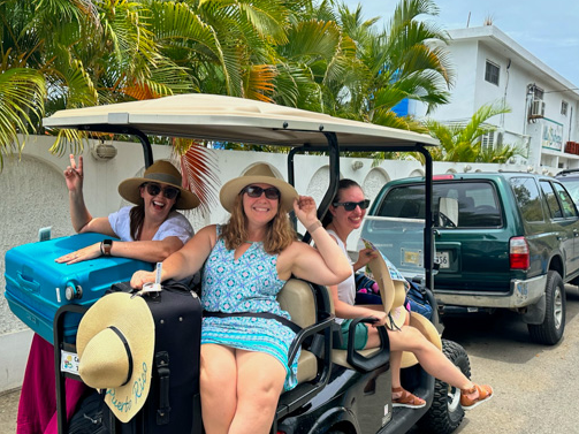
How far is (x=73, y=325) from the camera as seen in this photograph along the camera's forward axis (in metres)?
2.50

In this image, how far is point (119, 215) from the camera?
3496mm

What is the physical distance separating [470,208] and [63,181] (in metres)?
3.84

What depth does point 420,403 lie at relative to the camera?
3.70m

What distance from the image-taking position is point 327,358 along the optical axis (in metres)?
2.85

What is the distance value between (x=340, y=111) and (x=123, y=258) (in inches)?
305

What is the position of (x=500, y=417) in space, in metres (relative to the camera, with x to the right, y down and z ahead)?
(1.60, 1.52, 4.66)

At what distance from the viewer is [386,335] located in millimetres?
3304

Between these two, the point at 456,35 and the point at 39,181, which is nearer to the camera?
the point at 39,181

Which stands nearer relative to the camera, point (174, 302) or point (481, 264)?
point (174, 302)

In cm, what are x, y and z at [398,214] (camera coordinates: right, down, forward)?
(114, -2, 639)

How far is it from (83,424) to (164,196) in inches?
48.6

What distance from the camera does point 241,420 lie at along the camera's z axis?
7.62 ft

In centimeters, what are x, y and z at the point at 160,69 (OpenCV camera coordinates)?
(-110, -125, 513)

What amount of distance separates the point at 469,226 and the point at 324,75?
14.1 ft

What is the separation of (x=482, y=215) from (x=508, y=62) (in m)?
20.2

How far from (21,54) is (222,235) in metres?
2.87

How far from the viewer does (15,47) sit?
4.73 m

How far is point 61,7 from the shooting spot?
417cm

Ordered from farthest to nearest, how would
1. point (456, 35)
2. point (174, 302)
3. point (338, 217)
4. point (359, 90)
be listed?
point (456, 35) → point (359, 90) → point (338, 217) → point (174, 302)

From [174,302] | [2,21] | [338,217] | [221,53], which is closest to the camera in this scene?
[174,302]

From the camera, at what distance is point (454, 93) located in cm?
2184

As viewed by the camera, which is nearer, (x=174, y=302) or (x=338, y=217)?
(x=174, y=302)
